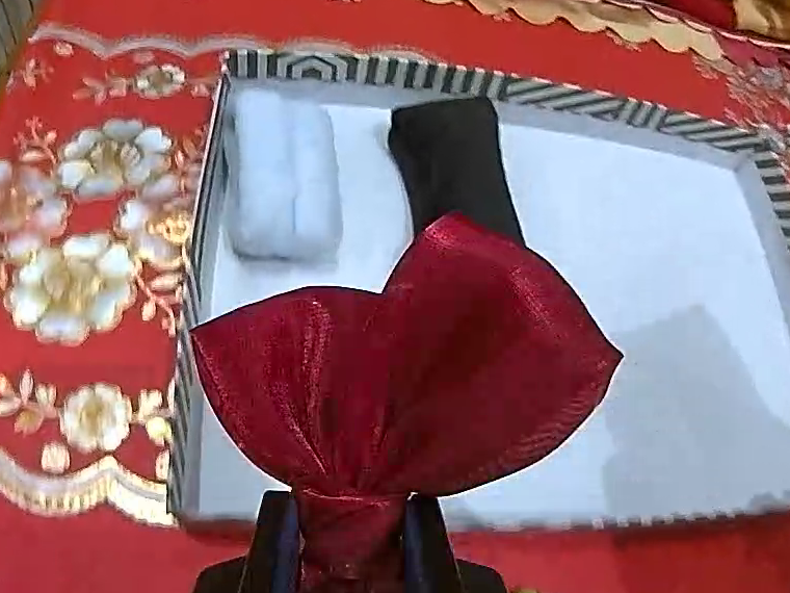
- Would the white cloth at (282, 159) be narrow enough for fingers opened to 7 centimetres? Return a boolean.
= true
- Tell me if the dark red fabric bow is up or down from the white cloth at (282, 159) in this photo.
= down
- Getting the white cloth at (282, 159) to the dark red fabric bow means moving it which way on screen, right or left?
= right
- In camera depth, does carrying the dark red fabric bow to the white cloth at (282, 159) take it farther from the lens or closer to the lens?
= farther
